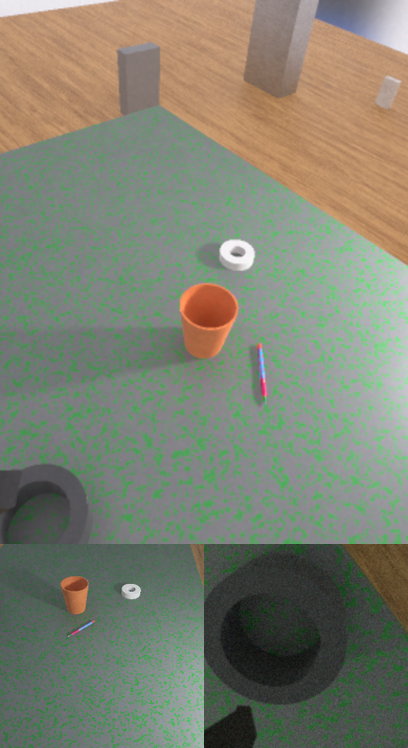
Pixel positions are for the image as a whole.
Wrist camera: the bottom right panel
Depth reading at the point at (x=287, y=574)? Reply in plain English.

About 18.8 cm.

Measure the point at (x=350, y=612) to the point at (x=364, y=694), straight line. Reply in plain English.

Close to 8.9 cm.

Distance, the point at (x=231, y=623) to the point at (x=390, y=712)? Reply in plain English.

18.1 cm

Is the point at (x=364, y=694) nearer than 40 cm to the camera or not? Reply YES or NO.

YES

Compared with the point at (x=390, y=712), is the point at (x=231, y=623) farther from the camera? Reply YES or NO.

NO

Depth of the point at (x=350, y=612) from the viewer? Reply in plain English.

24.7 cm from the camera.

